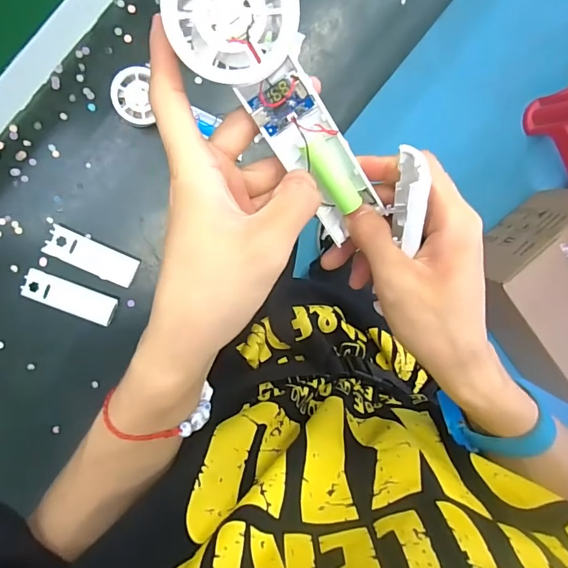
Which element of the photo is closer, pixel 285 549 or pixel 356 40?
pixel 285 549

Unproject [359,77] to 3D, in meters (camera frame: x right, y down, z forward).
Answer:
(0.093, -0.255, 0.523)

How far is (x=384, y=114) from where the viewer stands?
1.348m

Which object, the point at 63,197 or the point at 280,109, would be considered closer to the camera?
the point at 280,109

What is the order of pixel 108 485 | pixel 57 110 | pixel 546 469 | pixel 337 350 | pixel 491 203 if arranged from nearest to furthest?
pixel 108 485, pixel 546 469, pixel 337 350, pixel 57 110, pixel 491 203

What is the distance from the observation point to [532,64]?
1239 mm

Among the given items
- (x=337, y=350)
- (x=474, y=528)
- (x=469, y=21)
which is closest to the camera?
(x=474, y=528)

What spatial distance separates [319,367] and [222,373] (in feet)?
0.274

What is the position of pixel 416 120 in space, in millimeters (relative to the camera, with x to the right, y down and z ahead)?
(417, -516, 1348)

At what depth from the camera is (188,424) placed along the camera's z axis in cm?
24.7

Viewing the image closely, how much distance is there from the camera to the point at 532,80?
1263 millimetres

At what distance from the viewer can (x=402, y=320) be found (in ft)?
0.772

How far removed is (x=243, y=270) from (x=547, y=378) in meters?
1.230

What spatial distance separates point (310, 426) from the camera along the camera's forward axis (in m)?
0.300

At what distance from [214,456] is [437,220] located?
7.43 inches

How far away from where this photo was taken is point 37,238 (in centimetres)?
50.1

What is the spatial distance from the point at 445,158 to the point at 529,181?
264 mm

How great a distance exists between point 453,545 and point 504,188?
1383 millimetres

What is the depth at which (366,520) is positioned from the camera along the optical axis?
9.22 inches

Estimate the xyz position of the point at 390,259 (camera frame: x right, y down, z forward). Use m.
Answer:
(0.055, -0.013, 0.230)

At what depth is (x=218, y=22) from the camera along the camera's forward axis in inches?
7.50

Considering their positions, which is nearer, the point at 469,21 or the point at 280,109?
the point at 280,109

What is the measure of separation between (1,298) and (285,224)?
45.5cm
